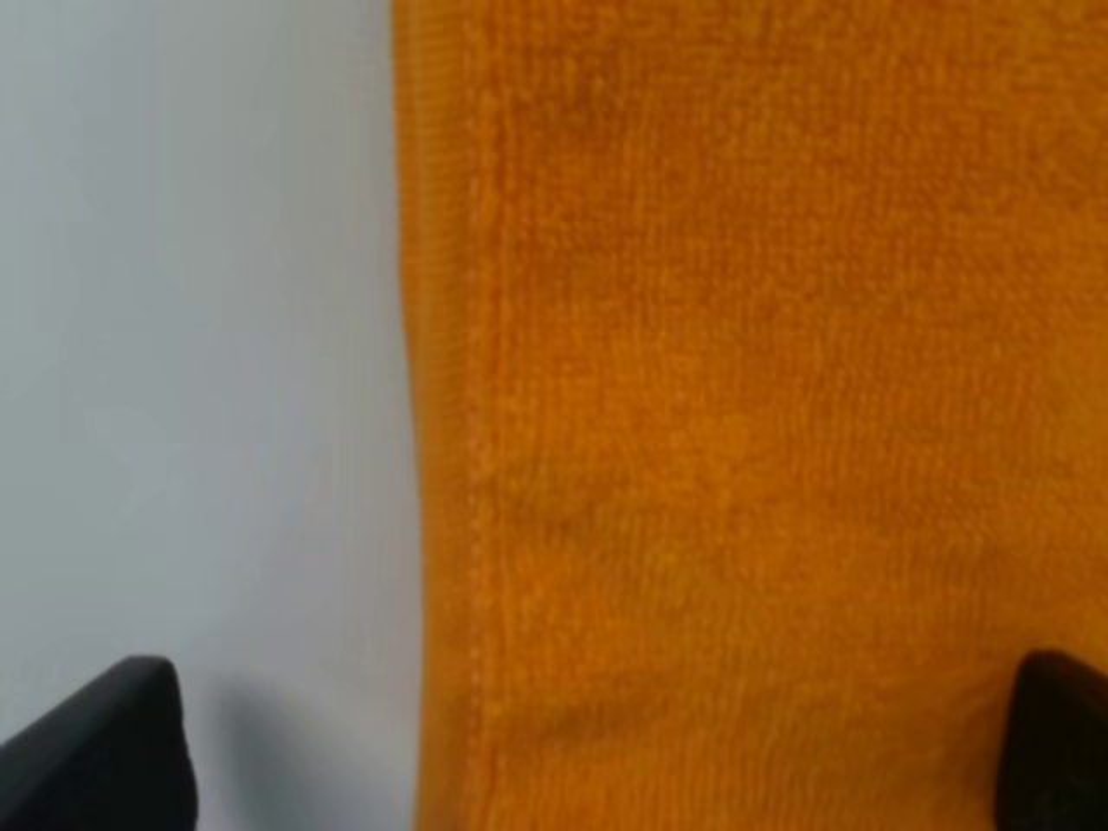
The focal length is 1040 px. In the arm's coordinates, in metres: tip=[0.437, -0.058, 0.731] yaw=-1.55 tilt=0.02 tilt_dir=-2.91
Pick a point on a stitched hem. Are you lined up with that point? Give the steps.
Stitched hem: at (454, 521)
Going straight down, the gripper lands at: (591, 690)
Offset right in the image ≈ -0.015 m
Offset up in the image ≈ 0.021 m
Image right, in the arm's axes = (cos(yaw), sin(yaw)) = (cos(-1.55), sin(-1.55)) = (0.021, -1.000)
Image up, in the arm's axes = (-sin(yaw), cos(yaw)) = (1.000, 0.021)
Move = offset right × image right + offset up × image up = -0.015 × (0.021, -1.000) + 0.021 × (1.000, 0.021) = (0.021, 0.015) m
Target = tip + move = (0.437, -0.058) + (0.021, 0.015) = (0.458, -0.043) m
Distance to move = √(0.021² + 0.015²) = 0.026 m
Lined up (within 0.02 m)? 0.026 ≥ 0.02, so no
